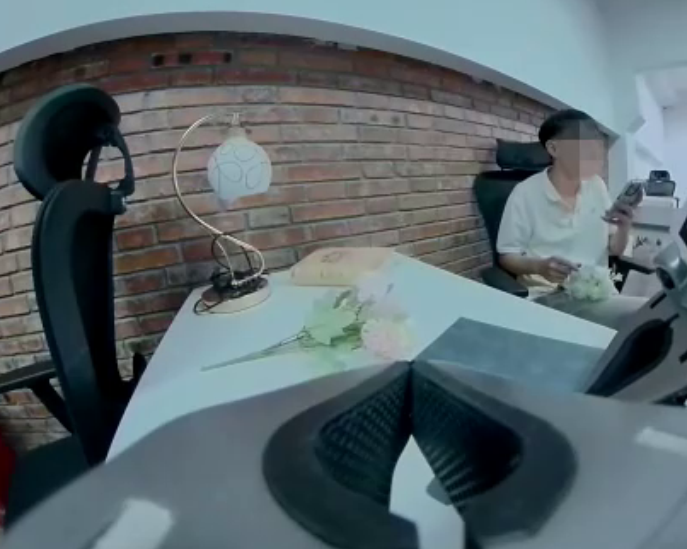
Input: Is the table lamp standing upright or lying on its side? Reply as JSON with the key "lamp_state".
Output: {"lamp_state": "upright"}
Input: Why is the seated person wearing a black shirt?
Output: The seated person's shirt is actually white, not black.
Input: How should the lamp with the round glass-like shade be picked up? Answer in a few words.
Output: Gently, by its base or stem
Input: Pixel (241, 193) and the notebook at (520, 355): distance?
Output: 55.1 cm
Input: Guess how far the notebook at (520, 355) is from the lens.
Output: 26.4 cm
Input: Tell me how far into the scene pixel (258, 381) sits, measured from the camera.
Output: 31.6 cm
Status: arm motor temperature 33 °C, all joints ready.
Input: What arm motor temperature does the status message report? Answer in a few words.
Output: 33 °C
